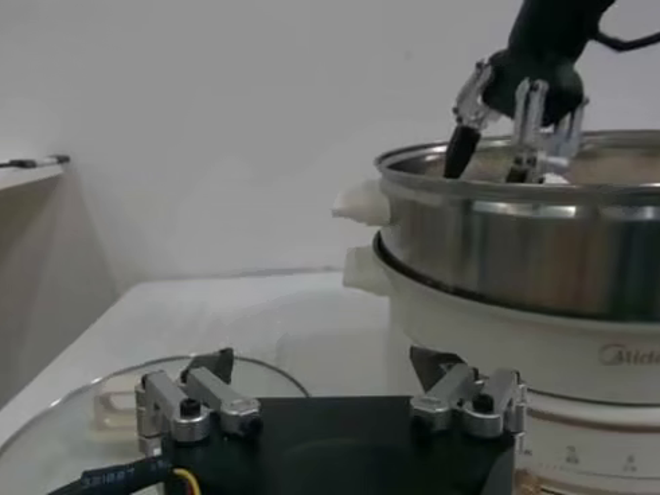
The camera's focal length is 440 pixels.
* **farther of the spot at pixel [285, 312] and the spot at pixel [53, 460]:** spot at pixel [285, 312]
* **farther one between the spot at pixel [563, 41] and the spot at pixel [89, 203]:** spot at pixel [89, 203]
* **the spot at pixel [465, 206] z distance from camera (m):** 0.280
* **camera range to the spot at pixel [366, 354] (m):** 0.507
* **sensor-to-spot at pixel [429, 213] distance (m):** 0.304
